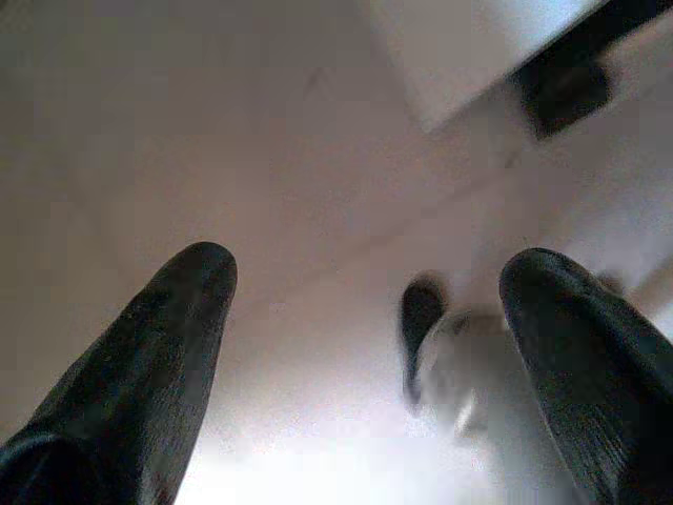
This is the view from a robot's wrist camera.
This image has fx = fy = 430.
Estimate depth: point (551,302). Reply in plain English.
Its depth is about 3.3 inches.

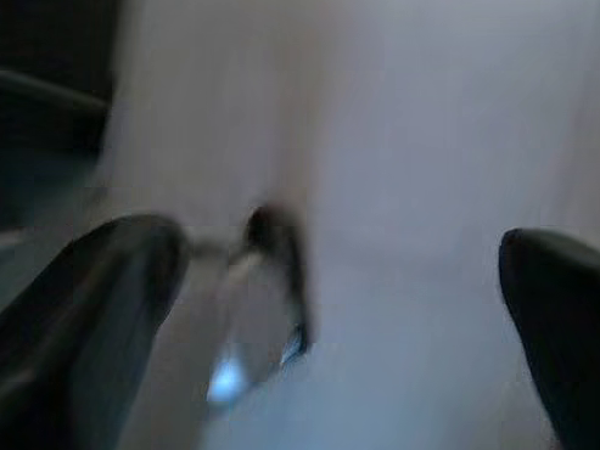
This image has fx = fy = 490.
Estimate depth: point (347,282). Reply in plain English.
Its depth is about 24.7 inches.

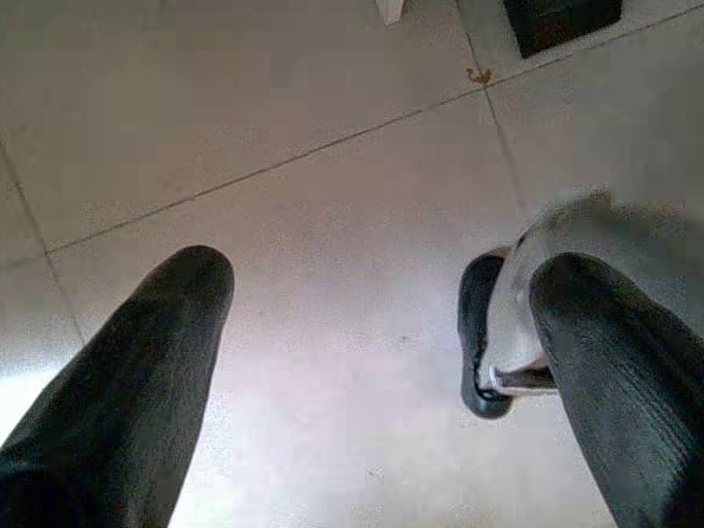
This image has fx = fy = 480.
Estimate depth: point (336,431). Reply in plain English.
Its depth is about 24.5 inches.

